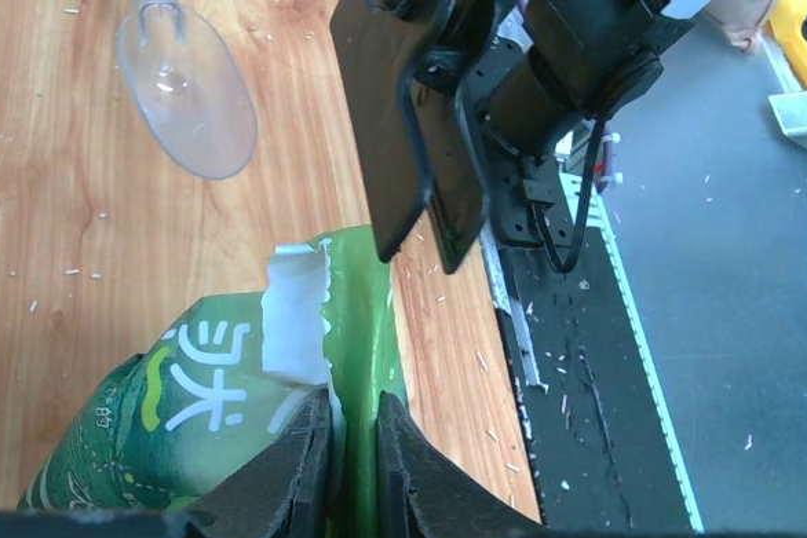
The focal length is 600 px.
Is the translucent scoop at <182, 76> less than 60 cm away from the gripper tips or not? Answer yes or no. yes
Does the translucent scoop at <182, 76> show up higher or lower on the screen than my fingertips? higher
